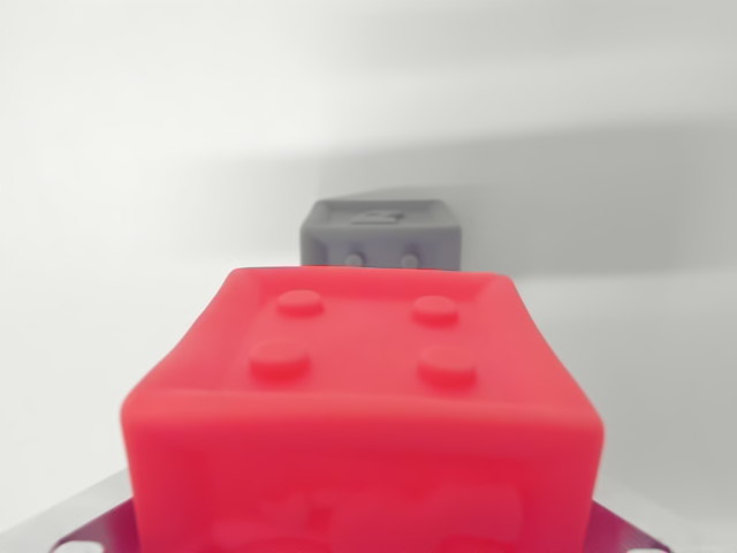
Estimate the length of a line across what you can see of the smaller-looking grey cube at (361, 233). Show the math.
True size ≈ 5.4 cm
Endpoints: (299, 233), (461, 235)
Size in pixels = √((461 - 299)² + (235 - 233)²) = 162 px
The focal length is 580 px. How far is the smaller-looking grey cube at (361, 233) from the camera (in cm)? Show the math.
Distance = focal length × true size / size in pixels = 580 × 5.4 / 162 = 19.3 cm
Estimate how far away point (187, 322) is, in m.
0.261
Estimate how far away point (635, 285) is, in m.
0.255
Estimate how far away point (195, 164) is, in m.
0.242
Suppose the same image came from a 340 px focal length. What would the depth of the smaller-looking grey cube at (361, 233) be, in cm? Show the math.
Distance = focal length × true size / size in pixels = 340 × 5.4 / 162 = 11.3 cm
